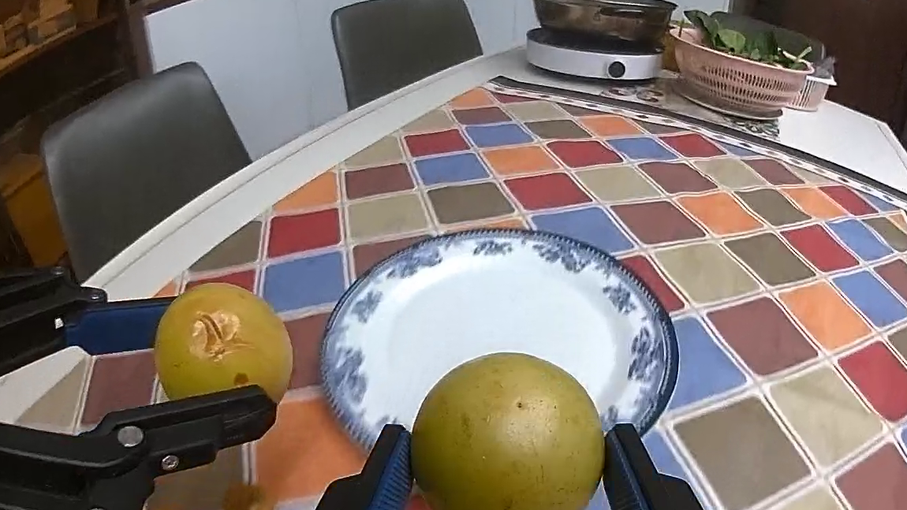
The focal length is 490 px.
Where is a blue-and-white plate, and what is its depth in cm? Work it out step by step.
Position in the image: (459, 297)
Opposite edges: (323, 343), (671, 325)
Size in the image = √((671 − 323)² + (343 − 325)²) = 348 px
Physical size ≈ 22.0 cm
Depth = focal length × physical size / size in the image = 490 × 22.0 / 348 = 31.0 cm
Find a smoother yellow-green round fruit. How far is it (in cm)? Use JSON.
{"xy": [507, 432], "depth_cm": 10.3}
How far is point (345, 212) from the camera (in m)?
0.427
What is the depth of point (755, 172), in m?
0.514
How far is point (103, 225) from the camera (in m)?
0.602
